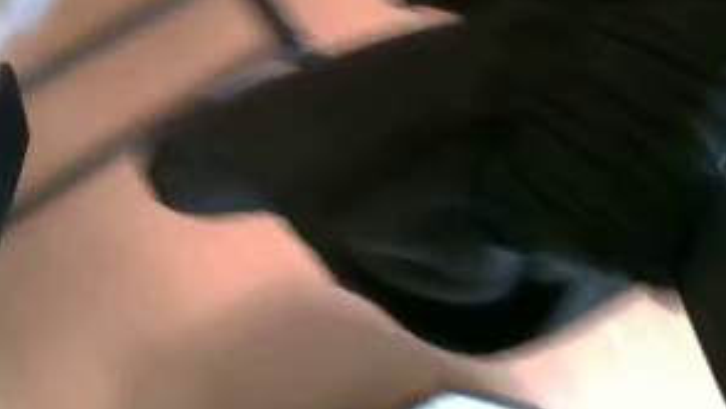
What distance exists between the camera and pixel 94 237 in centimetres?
116.6

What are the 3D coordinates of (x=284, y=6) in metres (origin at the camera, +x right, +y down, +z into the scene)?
(-0.127, -0.317, 1.259)

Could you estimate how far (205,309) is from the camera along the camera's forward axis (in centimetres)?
117.3

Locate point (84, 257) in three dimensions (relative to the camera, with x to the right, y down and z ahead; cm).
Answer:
(-40.9, 7.7, 115.9)

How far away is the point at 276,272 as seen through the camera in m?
1.197

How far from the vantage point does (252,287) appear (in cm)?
118.9

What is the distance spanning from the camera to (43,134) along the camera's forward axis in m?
1.177

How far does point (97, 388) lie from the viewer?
113.4cm

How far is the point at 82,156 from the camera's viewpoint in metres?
1.181

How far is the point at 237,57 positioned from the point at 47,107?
0.302m

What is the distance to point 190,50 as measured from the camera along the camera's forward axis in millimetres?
1232

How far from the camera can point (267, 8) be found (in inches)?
49.46

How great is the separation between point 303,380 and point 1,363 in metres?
0.431

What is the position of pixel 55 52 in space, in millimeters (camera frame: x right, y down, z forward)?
(-481, -236, 1199)
